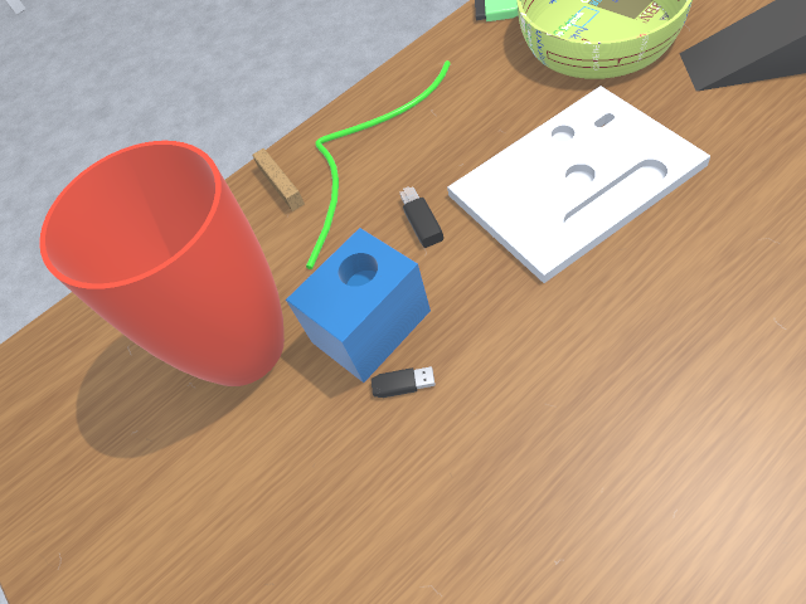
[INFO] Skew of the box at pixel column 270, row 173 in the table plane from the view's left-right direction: 57°
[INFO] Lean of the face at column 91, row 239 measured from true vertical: 1°
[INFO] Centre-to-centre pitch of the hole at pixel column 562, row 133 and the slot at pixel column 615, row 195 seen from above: 0.07 m
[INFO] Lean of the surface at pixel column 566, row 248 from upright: 89°
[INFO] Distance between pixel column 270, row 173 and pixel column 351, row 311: 0.19 m
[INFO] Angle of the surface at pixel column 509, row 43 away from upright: 90°
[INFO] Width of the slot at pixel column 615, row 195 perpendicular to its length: 0.02 m
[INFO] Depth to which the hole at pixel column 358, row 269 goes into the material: 0.02 m
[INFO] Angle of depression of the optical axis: 56°
